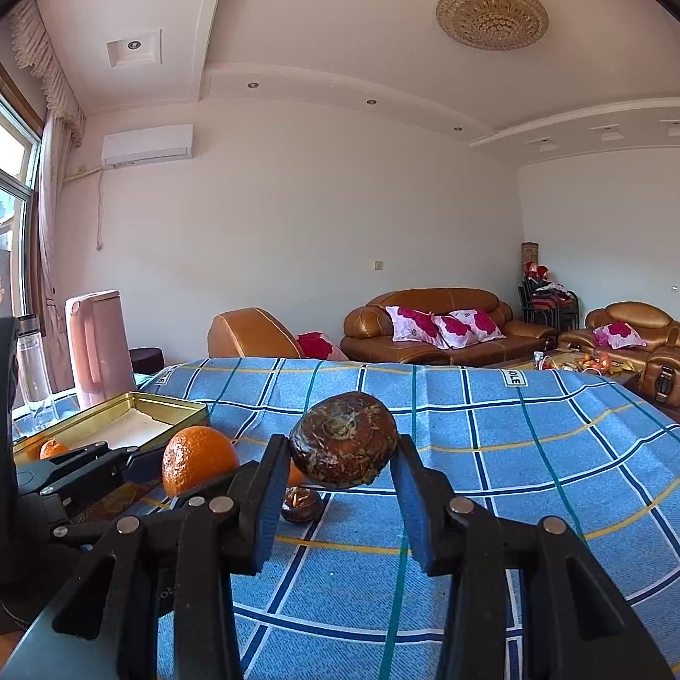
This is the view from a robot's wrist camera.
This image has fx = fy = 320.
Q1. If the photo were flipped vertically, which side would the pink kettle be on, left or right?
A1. left

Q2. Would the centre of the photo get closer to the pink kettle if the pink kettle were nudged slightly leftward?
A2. no

